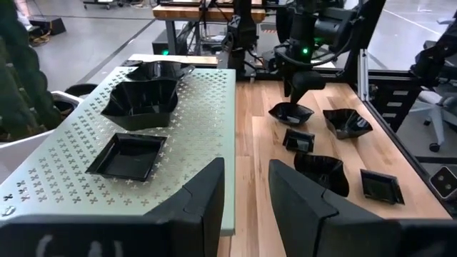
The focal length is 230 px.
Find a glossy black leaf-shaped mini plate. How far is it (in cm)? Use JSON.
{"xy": [293, 114], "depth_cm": 58.3}
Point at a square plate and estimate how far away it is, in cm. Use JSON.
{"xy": [126, 158], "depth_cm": 25.5}
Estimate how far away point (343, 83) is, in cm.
73.3
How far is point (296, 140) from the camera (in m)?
0.516
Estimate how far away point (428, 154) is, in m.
1.612
